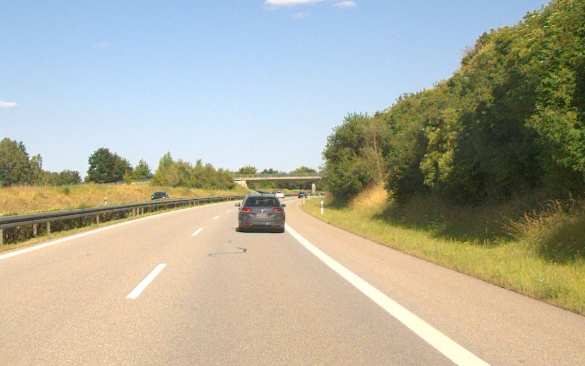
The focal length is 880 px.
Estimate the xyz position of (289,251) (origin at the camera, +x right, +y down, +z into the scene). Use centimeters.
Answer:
(-9, 169, 2282)

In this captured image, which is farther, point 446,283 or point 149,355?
point 446,283

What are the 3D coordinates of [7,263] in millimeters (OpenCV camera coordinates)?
(-5762, 1542, 17548)

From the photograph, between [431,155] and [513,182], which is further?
[431,155]

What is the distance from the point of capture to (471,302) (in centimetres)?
1271

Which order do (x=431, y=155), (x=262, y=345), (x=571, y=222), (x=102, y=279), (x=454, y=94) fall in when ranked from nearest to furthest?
(x=262, y=345) < (x=102, y=279) < (x=571, y=222) < (x=431, y=155) < (x=454, y=94)

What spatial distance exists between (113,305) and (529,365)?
18.5 feet

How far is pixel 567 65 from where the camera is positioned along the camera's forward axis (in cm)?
2459

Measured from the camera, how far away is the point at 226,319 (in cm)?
1047

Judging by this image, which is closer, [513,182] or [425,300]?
[425,300]

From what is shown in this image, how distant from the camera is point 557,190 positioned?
82.6ft

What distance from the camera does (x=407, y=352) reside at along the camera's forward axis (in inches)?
341

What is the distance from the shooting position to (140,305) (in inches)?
453

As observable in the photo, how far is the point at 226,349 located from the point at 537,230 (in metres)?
18.4

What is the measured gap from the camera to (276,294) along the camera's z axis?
13112mm

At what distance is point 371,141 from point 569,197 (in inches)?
1967

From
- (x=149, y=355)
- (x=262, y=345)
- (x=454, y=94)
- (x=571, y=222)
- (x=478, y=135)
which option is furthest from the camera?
(x=454, y=94)

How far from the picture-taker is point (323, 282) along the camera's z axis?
15.1 m

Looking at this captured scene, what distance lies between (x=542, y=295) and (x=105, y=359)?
314 inches

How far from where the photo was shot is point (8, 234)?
25383mm

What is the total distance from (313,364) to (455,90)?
33.7 meters

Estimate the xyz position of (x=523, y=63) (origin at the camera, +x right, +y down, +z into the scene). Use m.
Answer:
(6.27, -3.09, 24.44)

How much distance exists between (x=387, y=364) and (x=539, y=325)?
3312 mm
